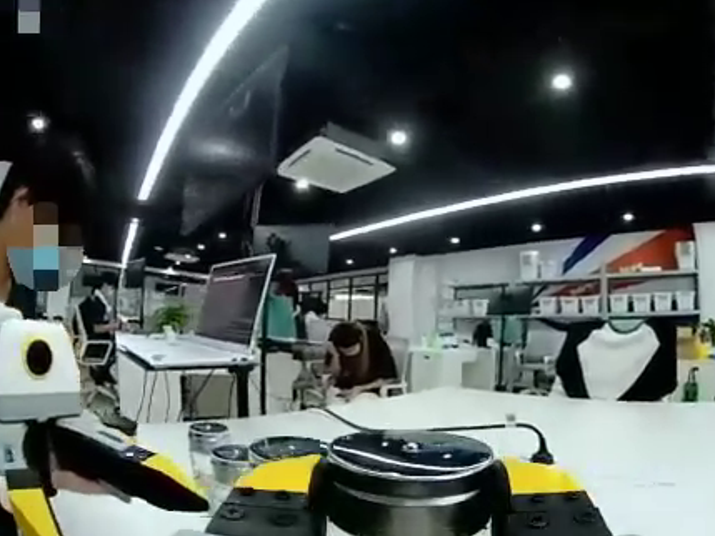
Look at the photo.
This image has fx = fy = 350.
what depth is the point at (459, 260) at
549.1 cm.
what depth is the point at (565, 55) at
193.4 cm.
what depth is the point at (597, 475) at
32.6 cm.
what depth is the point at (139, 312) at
390.4 cm.
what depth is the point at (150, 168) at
342.0 cm.
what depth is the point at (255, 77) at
80.3 cm.
